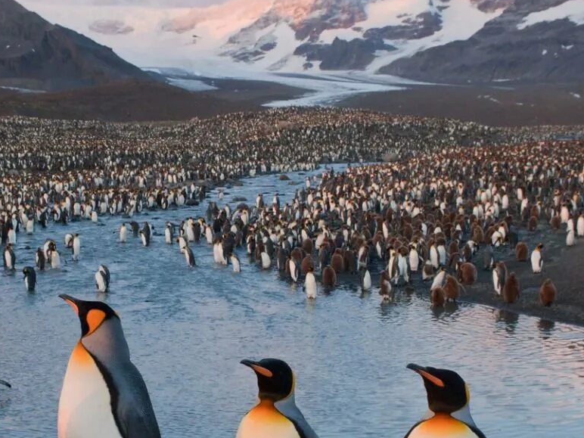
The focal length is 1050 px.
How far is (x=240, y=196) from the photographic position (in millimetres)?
32845

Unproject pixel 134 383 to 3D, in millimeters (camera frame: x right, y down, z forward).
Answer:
(-691, 725, 4541)

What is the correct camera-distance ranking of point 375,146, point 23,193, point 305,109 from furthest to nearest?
point 305,109 → point 375,146 → point 23,193

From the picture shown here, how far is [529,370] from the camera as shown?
39.1 feet

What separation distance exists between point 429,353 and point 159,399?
386 cm

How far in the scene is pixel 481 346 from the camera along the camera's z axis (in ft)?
43.4

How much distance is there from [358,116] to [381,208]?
37.6 metres

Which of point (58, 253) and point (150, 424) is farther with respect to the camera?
point (58, 253)

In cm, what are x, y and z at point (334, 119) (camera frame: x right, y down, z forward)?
(229, -555, 6021)

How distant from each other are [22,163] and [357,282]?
2544cm

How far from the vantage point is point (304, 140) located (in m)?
51.0

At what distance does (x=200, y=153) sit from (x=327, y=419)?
36.0 m

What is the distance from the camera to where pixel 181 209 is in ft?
98.0

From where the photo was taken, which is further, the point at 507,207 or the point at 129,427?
the point at 507,207

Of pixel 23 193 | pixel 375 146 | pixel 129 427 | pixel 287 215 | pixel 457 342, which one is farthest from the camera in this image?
pixel 375 146

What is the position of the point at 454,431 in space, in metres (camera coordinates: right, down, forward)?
(0.62, 0.82, 4.12)

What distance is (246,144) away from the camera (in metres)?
50.2

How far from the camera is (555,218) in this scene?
2164cm

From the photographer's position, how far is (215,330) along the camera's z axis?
13.9 meters

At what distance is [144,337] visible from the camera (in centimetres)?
1328

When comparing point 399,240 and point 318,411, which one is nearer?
point 318,411

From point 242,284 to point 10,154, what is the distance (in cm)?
2675

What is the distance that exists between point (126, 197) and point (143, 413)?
969 inches
